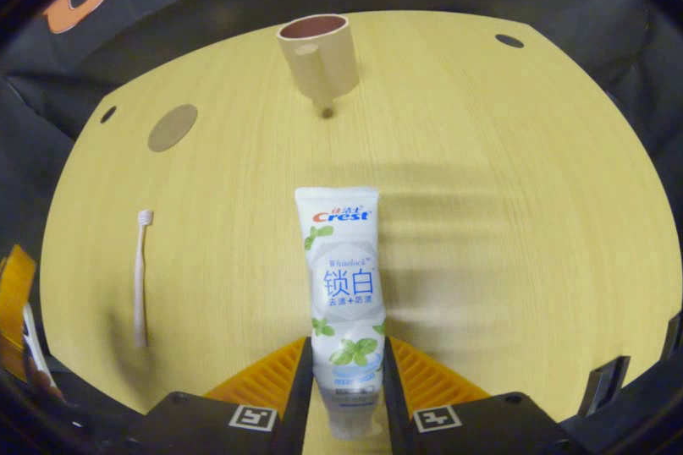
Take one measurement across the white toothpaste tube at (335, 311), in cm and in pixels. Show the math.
Actual size ≈ 3.3 cm
Edge pixels: (310, 313), (384, 309)
Size in the image = √((384 − 310)² + (313 − 309)²) = 74 px
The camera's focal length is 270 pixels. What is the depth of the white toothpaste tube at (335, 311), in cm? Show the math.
Depth = focal length × actual size / size in the image = 270 × 3.3 / 74 = 12.0 cm
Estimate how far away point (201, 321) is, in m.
0.226
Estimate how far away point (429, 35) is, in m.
0.341
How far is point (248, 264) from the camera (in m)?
0.243
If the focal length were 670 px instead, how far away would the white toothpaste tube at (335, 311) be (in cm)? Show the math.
Depth = focal length × actual size / size in the image = 670 × 3.3 / 74 = 29.9 cm
